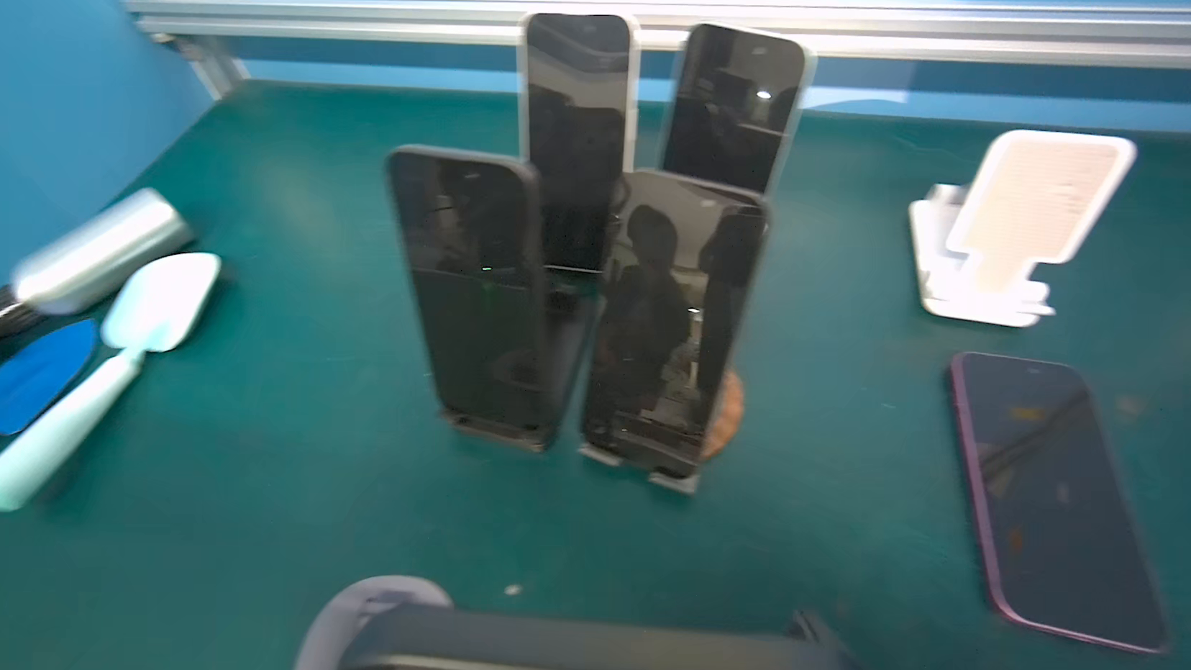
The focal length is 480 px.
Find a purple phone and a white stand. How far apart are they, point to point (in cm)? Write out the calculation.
Purple phone: pixel (1060, 501), depth ≈ 26.4 cm
White stand: pixel (1015, 224), depth ≈ 29.5 cm
Difference in the image plane ≈ 15.0 cm
Depth difference = 29.5 − 26.4 = 3.1 cm
Straight-line distance = √(difference in the image plane² + depth difference²) = √(15.0² + 3.1²) = 15.3 cm
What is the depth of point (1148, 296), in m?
0.33
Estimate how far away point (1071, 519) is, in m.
0.26
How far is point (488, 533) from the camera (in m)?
0.28
